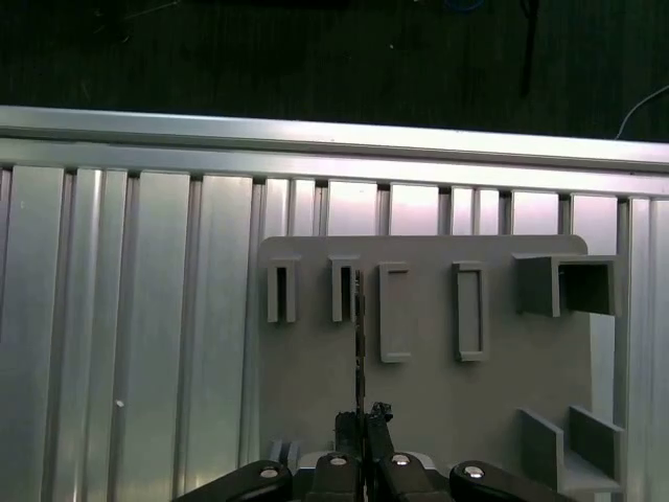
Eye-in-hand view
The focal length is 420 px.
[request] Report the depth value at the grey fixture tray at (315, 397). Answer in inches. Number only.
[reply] 9.9
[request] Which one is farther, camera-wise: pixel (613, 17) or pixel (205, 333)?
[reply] pixel (613, 17)
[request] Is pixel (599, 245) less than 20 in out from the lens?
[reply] Yes.
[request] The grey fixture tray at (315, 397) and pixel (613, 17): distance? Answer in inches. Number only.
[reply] 55.5
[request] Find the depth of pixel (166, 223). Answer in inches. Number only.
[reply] 10.2
